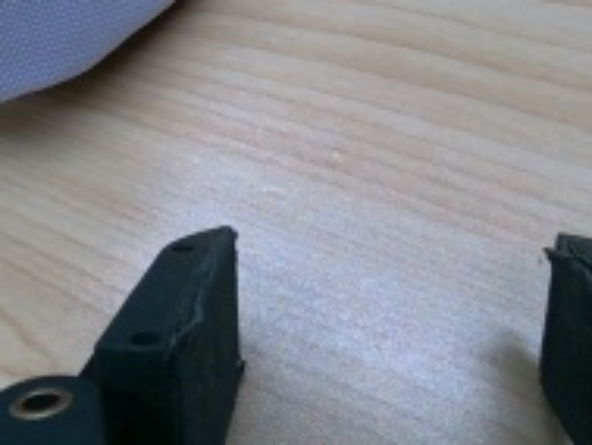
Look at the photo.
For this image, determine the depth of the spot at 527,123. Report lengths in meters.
0.135 meters
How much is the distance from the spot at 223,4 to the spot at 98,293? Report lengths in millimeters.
74 millimeters
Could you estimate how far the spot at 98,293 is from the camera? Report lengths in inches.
4.6 inches
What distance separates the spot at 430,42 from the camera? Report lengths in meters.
0.148 meters
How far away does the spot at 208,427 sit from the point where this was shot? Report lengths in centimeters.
7.6 centimeters
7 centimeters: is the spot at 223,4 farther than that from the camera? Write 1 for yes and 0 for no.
1
